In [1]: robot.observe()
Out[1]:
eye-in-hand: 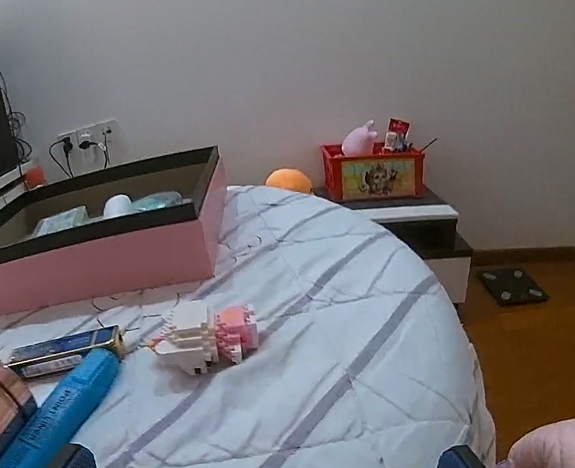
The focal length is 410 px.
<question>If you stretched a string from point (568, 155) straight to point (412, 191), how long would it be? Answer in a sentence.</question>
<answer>A string stretched from point (568, 155) to point (412, 191) would measure 0.92 meters.</answer>
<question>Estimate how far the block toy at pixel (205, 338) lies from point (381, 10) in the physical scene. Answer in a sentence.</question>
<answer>Between point (381, 10) and the block toy at pixel (205, 338), the distance is 1.49 meters.</answer>
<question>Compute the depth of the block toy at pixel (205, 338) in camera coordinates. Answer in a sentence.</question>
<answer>Along the camera's viewing axis, the block toy at pixel (205, 338) is 0.19 meters out.</answer>
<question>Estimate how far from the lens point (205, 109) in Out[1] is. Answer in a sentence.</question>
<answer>Seen from the camera, point (205, 109) in Out[1] lies at a depth of 1.41 meters.</answer>
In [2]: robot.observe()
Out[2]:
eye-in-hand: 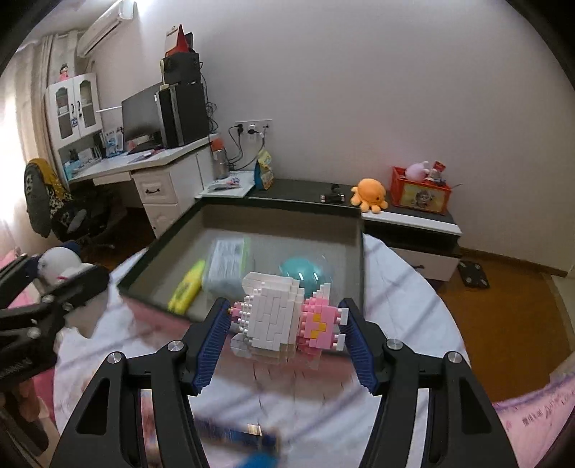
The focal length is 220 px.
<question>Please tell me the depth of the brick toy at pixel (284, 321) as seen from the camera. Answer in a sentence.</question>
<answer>Looking through the camera, the brick toy at pixel (284, 321) is about 0.09 meters away.</answer>
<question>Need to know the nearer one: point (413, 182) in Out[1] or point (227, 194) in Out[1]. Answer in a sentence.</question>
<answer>Between point (413, 182) in Out[1] and point (227, 194) in Out[1], the lens is nearest to point (227, 194) in Out[1].</answer>
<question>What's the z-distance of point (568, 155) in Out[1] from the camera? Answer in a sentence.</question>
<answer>Point (568, 155) in Out[1] appears at a camera distance of 1.55 meters.</answer>
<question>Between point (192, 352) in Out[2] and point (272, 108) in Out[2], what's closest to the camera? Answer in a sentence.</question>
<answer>Of point (272, 108) in Out[2] and point (192, 352) in Out[2], the one nearer the lens is point (192, 352) in Out[2].</answer>
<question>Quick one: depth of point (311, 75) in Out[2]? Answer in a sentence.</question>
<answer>The camera's distance to point (311, 75) in Out[2] comes out to 0.94 meters.</answer>
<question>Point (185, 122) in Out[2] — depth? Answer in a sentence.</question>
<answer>The range from the camera to point (185, 122) in Out[2] is 1.00 meters.</answer>
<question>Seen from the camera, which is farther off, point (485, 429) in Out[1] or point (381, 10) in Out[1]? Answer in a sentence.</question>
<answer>Of point (485, 429) in Out[1] and point (381, 10) in Out[1], the camera is farther from point (381, 10) in Out[1].</answer>
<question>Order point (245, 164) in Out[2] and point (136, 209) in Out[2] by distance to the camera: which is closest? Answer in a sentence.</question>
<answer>Between point (245, 164) in Out[2] and point (136, 209) in Out[2], the one closer to the camera is point (245, 164) in Out[2].</answer>
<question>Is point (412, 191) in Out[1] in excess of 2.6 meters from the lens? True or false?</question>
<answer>False</answer>
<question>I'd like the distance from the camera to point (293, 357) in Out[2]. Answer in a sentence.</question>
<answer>Looking through the camera, point (293, 357) in Out[2] is about 0.09 meters away.</answer>
